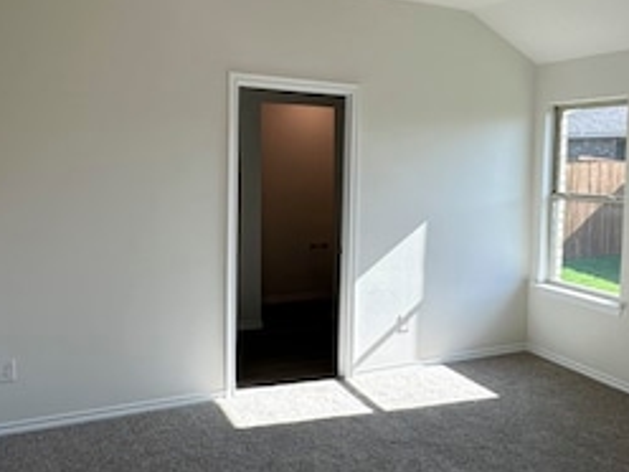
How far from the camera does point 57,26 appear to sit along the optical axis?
15.5 feet

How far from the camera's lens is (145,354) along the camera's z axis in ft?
16.5

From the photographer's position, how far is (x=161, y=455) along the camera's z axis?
4314 mm

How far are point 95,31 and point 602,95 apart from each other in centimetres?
305

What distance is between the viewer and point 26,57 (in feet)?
15.3

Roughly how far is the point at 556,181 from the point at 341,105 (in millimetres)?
1682

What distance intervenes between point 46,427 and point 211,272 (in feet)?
3.98

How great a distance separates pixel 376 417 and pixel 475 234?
178 cm

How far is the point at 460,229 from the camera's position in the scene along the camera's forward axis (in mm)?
5964

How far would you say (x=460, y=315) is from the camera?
6.04 meters

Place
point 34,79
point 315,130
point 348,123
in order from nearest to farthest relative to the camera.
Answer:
point 34,79 < point 348,123 < point 315,130

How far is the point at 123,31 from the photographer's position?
4869 mm

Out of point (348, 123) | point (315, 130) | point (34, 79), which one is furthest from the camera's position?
point (315, 130)

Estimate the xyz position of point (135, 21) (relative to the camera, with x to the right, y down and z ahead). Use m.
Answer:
(-0.92, -1.13, 4.90)

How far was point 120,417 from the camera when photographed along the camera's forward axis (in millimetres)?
4945

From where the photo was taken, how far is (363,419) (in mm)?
4793

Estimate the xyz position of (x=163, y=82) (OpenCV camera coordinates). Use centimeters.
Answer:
(-80, -83, 498)

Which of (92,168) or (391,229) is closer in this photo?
(92,168)

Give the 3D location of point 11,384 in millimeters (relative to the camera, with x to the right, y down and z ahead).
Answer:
(-1556, 792, 4741)

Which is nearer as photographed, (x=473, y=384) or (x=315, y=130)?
(x=473, y=384)

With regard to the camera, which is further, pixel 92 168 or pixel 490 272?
pixel 490 272

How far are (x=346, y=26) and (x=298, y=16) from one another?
1.06 feet

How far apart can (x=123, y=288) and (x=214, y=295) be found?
0.52 metres
